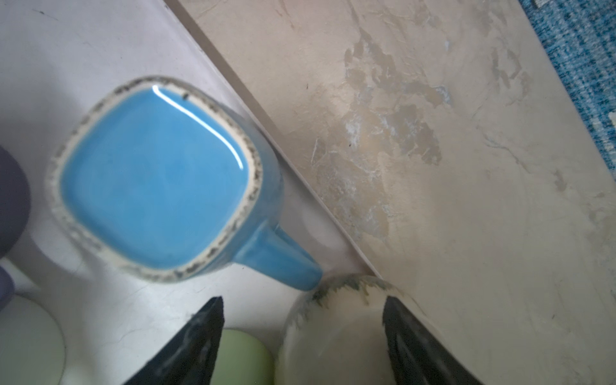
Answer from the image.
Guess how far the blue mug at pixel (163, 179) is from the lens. 6 cm
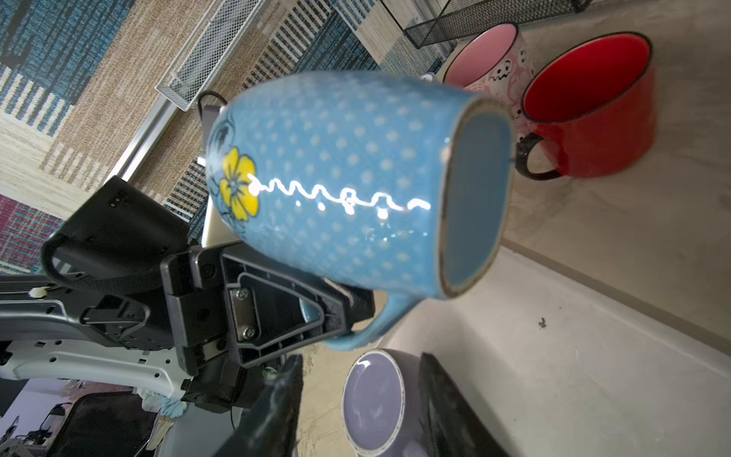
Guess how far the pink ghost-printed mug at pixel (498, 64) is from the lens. 26 cm
